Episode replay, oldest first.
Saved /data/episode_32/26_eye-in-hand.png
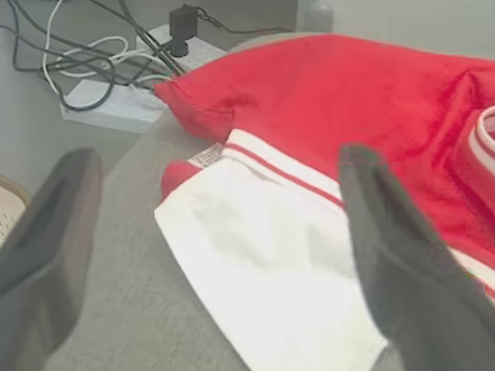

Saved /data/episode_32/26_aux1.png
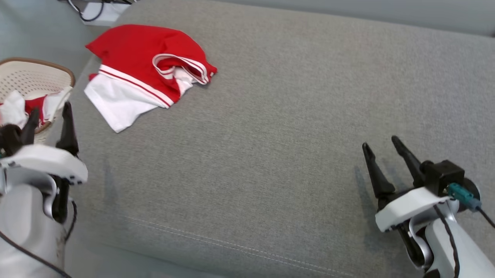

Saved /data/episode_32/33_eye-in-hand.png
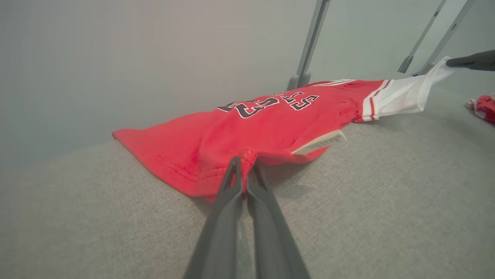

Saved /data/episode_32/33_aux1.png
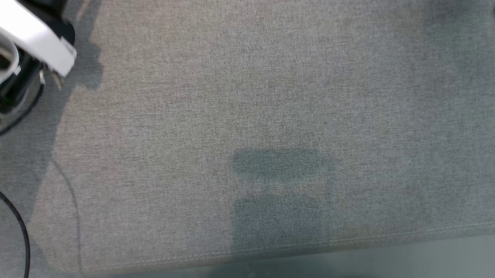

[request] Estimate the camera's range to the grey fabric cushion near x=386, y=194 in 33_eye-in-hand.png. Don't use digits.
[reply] One hundred ninety-one millimetres.
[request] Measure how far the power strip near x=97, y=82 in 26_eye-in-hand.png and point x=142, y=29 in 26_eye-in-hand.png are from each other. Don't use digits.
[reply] One hundred ninety-three millimetres.
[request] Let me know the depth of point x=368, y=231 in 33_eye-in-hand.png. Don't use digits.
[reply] One hundred fifty-nine millimetres.
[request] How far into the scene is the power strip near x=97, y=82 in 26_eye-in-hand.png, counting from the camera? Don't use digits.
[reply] One thousand one hundred thirty-one millimetres.
